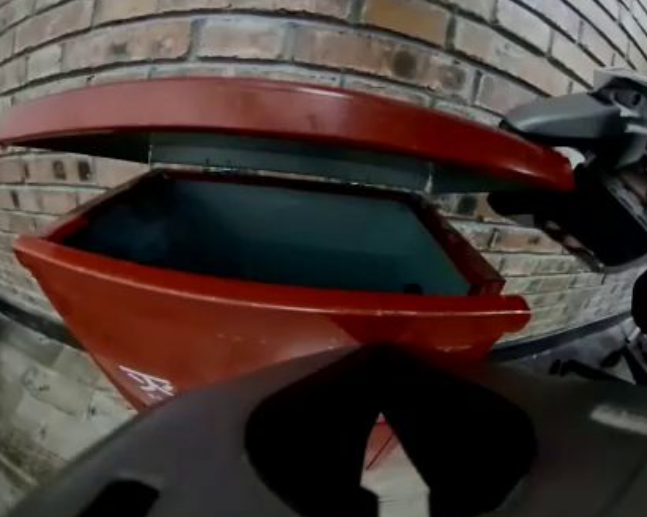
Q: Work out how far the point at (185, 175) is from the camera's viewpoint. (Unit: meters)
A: The point at (185, 175) sits about 0.259 m away.
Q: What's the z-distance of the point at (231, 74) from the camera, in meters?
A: Looks like 0.234 m.
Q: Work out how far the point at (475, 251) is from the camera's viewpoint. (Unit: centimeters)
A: I'd say 16.2 cm.
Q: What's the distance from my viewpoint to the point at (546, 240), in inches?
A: Maybe 14.6 in.
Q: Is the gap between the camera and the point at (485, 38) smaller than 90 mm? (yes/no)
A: No.
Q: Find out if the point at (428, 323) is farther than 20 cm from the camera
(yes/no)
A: No.
